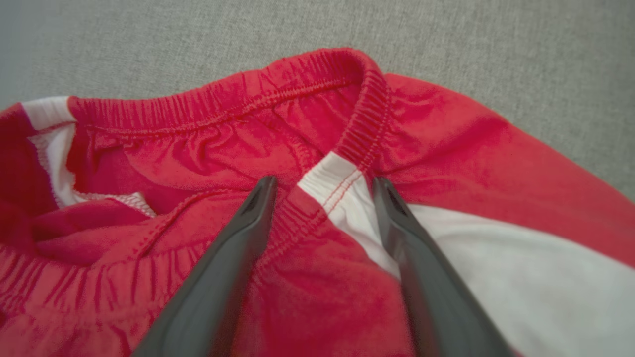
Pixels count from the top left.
Question: distance camera the gathered waistband at [356, 128]
In metres, please.
Answer: 0.094

Question: Range to pixel [523, 141]? In metres, please.
Answer: 0.099

Question: i need the depth for pixel [138, 179]
In metres, please.
Answer: 0.116

Question: I'd like the distance from the camera to pixel [485, 24]. In metres, please.
Answer: 0.111

Question: Distance from camera: which is greater, pixel [213, 19] or pixel [456, 114]?
Answer: pixel [213, 19]

Question: How far from the gathered waistband at [356, 128] is pixel [485, 24]? In metres, please.
Answer: 0.086

Question: Camera-to-pixel [326, 145] range? In metres, please.
Answer: 0.105

